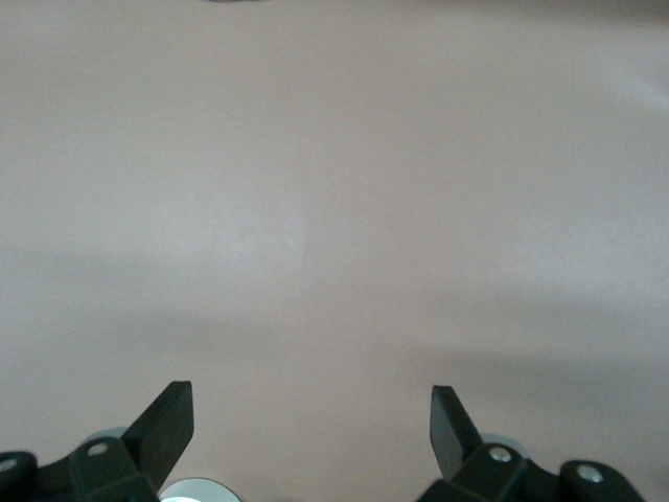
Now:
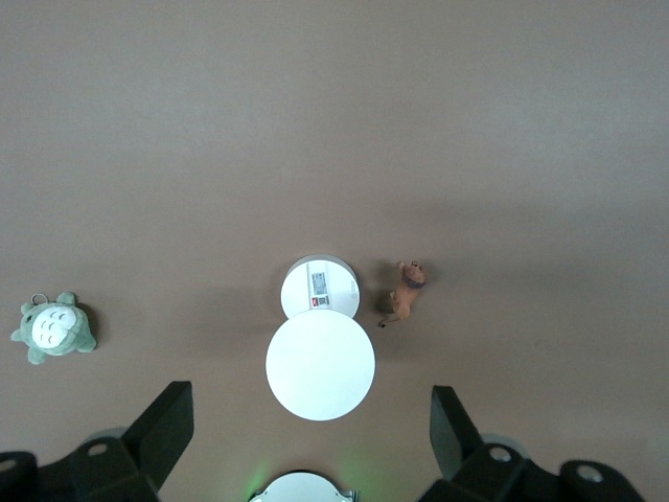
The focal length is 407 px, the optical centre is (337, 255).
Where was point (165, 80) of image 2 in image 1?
[40, 233]
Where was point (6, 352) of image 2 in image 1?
out of view
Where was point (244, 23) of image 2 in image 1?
[133, 175]
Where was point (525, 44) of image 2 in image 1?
[491, 210]
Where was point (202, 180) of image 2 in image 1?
[63, 356]
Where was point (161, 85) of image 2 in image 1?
[35, 239]
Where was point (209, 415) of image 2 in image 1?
out of view
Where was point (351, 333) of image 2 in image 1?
out of view
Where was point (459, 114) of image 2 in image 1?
[399, 297]
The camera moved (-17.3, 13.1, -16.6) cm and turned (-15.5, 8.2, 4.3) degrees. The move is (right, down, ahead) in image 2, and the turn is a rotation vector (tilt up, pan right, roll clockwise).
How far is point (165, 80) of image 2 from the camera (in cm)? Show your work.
Match in image 1: (40, 233)
Lens distortion: small
With the camera's turn undone = (40, 233) rotated by (15.5, -8.2, -4.3) degrees = (-85, 137)
Disparity in x = -85 − 165 = -250 px
Pixels from centre = -85 − 337 = -422 px
Depth = (focal length × move right − pixels from centre × move ahead) / disparity = (407 × (-17.3) − (-422) × (-16.6)) / (-250) = (-7041.1 − 7005.2) / (-250) = -14046.3 / (-250) = 56.2 cm
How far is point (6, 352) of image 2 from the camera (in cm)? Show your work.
Match in image 1: out of view, so can't triangulate
Depth by eye ≈ 64.9 cm
